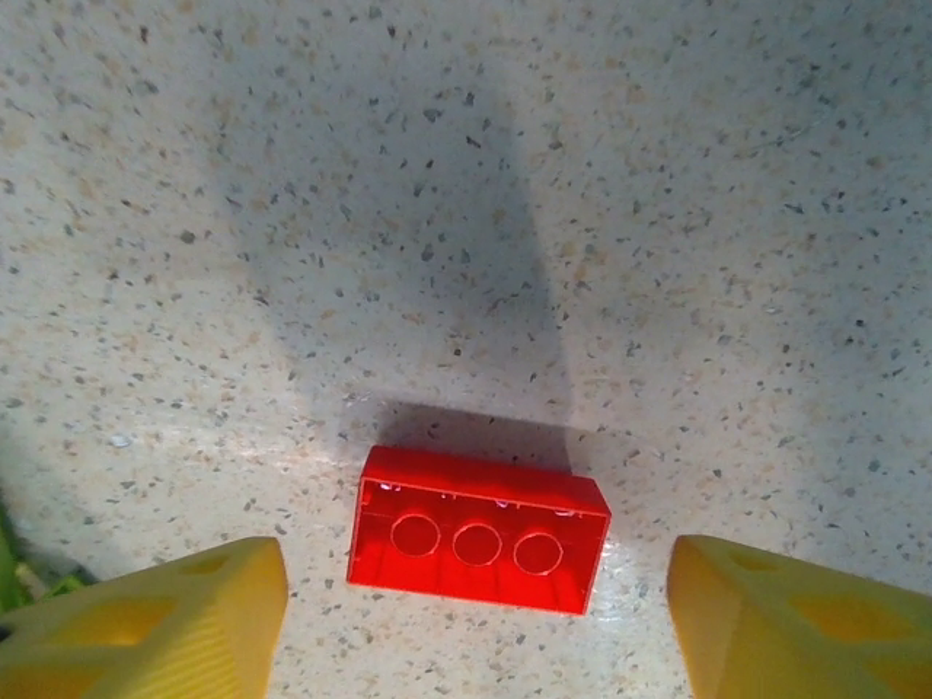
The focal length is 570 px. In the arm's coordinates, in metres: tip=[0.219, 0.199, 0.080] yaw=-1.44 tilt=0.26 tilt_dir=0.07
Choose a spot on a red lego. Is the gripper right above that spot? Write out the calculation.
Red lego: at (476, 530)
Where the gripper would land: (471, 427)
Error right in the picture ≈ 0.000 m
Error up in the picture ≈ -0.022 m
Picture right, in the arm's axes = (cos(yaw), sin(yaw)) = (cos(-1.44), sin(-1.44)) = (0.130, -0.991)
Picture up, in the arm's axes = (-sin(yaw), cos(yaw)) = (0.991, 0.130)
Move = error right × picture right + error up × picture up = 0.000 × (0.130, -0.991) + (-0.022) × (0.991, 0.130) = (-0.022, -0.003) m
Target = tip + move = (0.219, 0.199) + (-0.022, -0.003) = (0.197, 0.196) m
Length of the move = √((-0.022)² + (-0.003)²) = 0.022 m
Lined up (within 0.02 m)? 0.022 ≥ 0.02, so no
